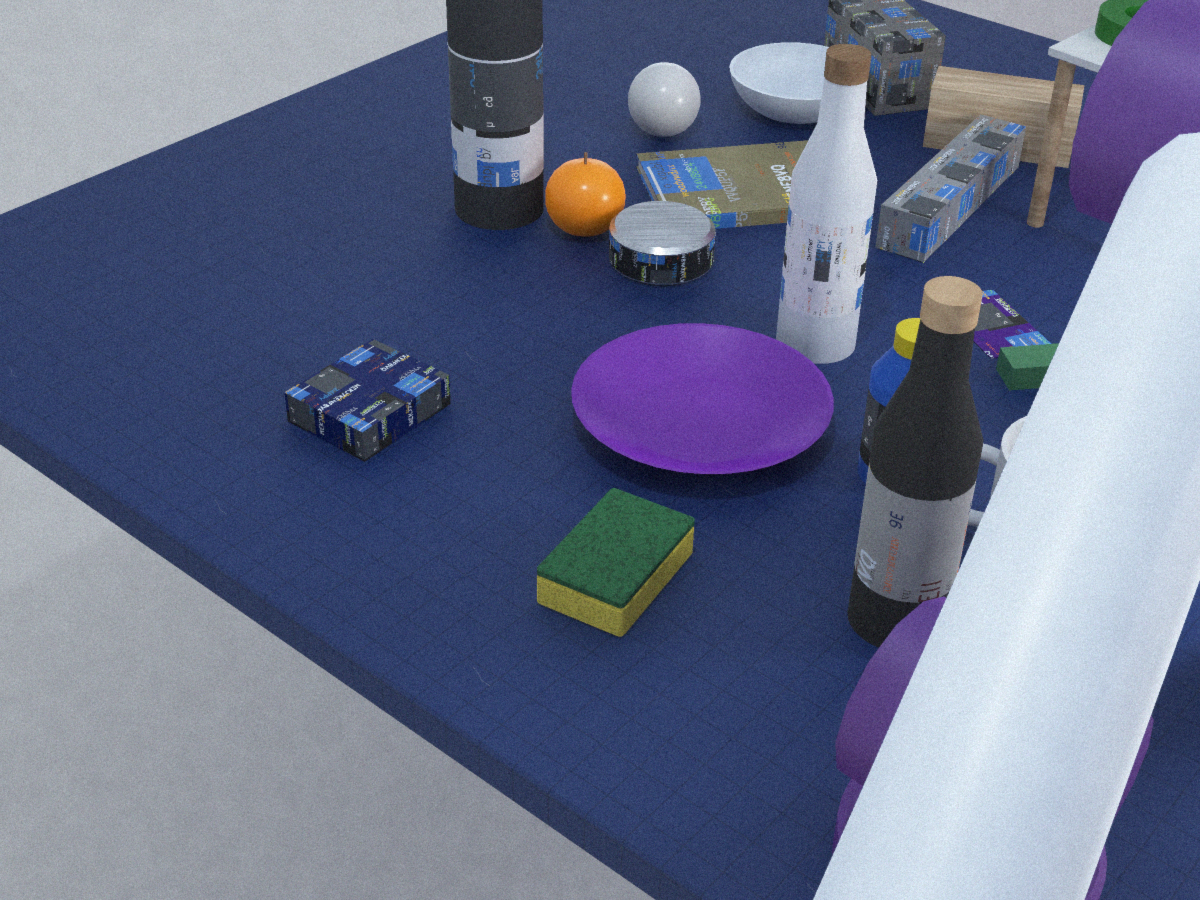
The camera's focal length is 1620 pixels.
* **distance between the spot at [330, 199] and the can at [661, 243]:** 31 centimetres
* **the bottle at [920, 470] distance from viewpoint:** 88 centimetres
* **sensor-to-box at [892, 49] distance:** 150 centimetres
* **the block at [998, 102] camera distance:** 144 centimetres
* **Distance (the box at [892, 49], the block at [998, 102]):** 12 centimetres
